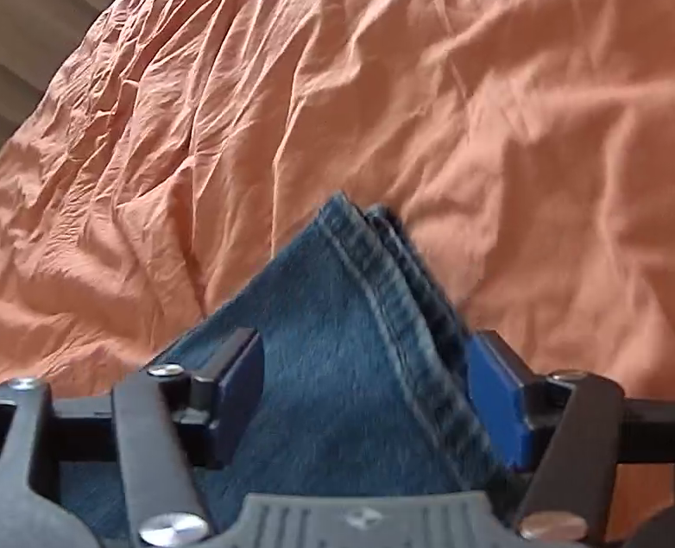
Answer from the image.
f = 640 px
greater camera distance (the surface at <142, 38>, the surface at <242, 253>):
the surface at <142, 38>
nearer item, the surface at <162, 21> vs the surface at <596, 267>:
the surface at <596, 267>
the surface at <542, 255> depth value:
224 mm
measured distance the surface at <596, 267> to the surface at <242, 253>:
210 mm
